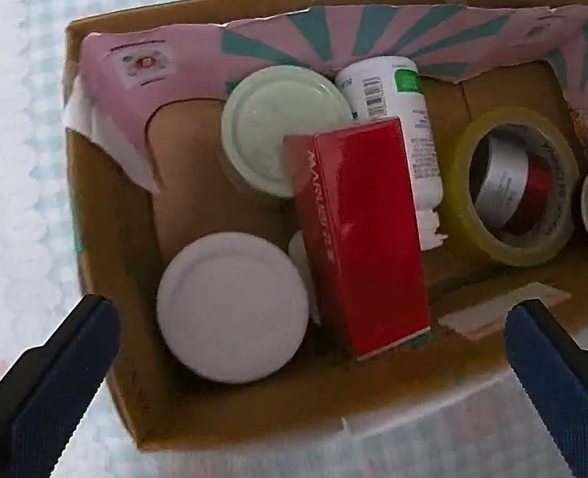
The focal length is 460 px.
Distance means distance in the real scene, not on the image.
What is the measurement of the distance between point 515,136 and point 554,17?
74 mm

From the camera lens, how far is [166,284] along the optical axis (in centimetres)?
19.0

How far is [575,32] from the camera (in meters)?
0.230

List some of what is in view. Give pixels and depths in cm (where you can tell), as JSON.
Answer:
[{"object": "pale green lid", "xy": [278, 126], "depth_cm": 21.1}, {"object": "green label", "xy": [400, 117]}, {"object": "open cardboard box", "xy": [239, 415], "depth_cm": 17.0}, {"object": "yellow tape roll", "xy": [519, 188], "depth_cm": 22.6}, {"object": "red carton", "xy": [358, 236], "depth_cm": 16.9}]

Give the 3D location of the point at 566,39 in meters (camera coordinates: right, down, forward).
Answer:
(0.178, -0.125, 0.239)

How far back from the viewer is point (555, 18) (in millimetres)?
204

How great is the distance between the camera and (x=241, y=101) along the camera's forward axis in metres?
0.209

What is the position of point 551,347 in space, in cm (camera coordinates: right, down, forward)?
(5.3, 2.4, 8.4)

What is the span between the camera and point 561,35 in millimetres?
231

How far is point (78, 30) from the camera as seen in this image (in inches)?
5.96

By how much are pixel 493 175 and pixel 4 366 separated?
0.981 ft

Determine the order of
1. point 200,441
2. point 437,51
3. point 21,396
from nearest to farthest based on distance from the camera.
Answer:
point 21,396 → point 200,441 → point 437,51

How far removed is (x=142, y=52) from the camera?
174 mm

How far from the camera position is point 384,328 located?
18.1 cm

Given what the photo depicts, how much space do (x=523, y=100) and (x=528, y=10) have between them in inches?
3.81

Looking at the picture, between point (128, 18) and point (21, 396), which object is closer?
point (21, 396)

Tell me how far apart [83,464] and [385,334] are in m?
0.193

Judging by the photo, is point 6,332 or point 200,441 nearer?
point 200,441
